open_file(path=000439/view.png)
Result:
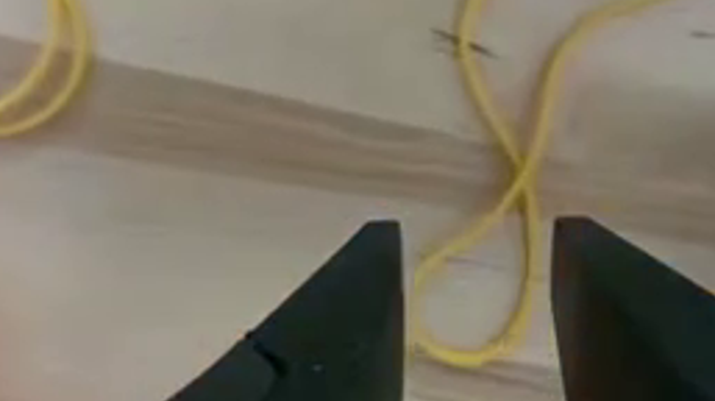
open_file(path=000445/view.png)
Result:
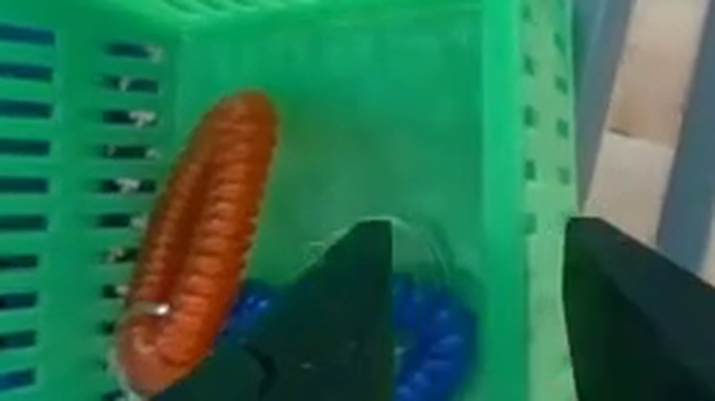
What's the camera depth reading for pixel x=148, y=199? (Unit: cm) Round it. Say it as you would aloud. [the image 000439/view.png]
eighteen centimetres

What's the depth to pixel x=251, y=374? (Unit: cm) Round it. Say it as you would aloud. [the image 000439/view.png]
seven centimetres

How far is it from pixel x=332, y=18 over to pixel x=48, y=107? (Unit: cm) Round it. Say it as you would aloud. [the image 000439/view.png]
six centimetres

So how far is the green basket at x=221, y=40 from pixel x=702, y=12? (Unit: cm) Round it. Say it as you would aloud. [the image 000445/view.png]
sixteen centimetres

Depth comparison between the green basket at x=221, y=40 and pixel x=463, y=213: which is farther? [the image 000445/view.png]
the green basket at x=221, y=40

